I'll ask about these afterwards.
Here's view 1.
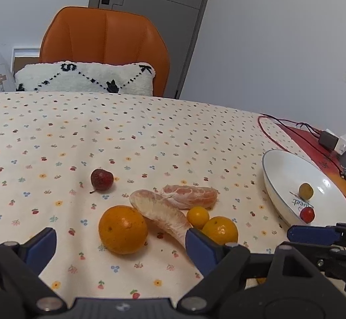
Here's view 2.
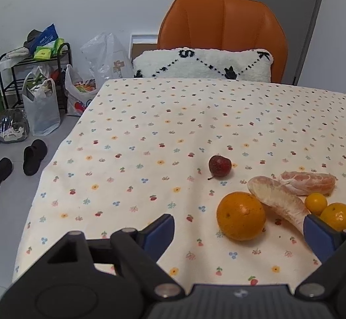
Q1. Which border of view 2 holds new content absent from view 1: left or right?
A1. left

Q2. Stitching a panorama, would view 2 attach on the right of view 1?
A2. no

